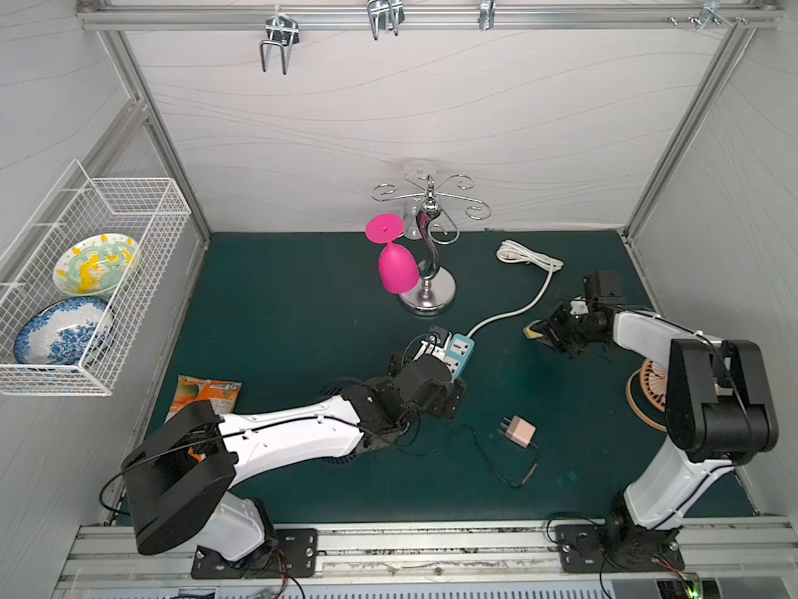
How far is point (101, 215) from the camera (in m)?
0.79
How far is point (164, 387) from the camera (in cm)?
93.4
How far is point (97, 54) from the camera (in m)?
0.85
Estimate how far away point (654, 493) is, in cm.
60.7
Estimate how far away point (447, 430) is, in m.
0.89
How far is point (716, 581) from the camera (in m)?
0.72
